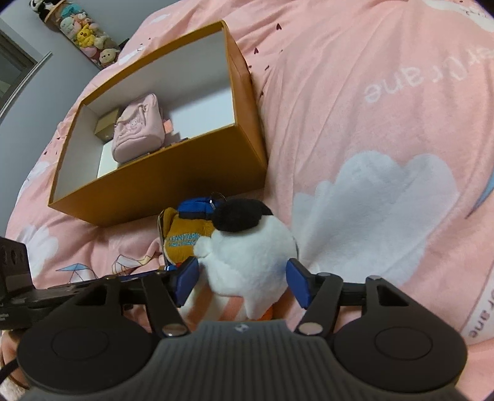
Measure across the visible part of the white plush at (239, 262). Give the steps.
Real size ≈ 6.1 cm
Edges: (216, 293), (276, 217)
Size in the image = √((276 - 216)² + (293 - 217)²) = 97 px
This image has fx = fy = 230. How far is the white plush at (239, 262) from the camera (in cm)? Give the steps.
Depth = focal length · real size / size in the image = 230 · 6.1 / 97 = 14.5 cm
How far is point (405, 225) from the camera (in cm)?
11.1
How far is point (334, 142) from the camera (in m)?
0.156
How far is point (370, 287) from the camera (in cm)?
7.4
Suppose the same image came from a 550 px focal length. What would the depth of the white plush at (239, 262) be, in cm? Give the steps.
Depth = focal length · real size / size in the image = 550 · 6.1 / 97 = 34.6 cm
